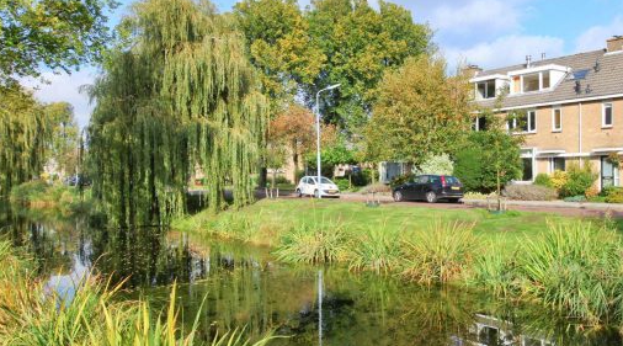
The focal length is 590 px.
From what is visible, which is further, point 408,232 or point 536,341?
point 408,232

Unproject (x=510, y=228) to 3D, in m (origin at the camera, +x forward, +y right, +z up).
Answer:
(15.20, 5.31, -1.48)

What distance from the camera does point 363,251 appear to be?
557 inches

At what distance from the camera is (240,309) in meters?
10.7

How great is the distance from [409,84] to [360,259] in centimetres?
2329

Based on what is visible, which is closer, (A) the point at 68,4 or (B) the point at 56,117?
(A) the point at 68,4

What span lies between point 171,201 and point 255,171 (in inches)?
128

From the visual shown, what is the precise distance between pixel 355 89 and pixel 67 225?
28.3m

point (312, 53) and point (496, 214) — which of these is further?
point (312, 53)

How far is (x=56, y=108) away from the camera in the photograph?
184 ft

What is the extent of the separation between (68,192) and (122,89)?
17850 millimetres

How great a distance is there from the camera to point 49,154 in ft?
133

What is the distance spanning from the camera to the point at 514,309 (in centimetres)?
967

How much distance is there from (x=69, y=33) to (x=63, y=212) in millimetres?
20661

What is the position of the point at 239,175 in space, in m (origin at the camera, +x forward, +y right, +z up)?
(22.97, -2.67, -0.10)

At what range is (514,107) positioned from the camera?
3526cm

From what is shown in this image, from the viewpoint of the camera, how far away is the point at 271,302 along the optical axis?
36.8 feet

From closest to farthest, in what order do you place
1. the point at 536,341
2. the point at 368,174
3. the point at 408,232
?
the point at 536,341, the point at 408,232, the point at 368,174

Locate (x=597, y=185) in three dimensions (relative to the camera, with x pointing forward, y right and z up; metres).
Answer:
(29.18, 14.92, -0.63)

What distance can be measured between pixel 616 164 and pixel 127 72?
23399 millimetres

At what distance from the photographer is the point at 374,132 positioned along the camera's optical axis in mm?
37535

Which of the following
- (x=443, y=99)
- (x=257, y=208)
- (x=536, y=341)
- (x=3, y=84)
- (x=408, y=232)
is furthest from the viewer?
(x=443, y=99)

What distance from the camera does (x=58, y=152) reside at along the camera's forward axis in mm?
51319
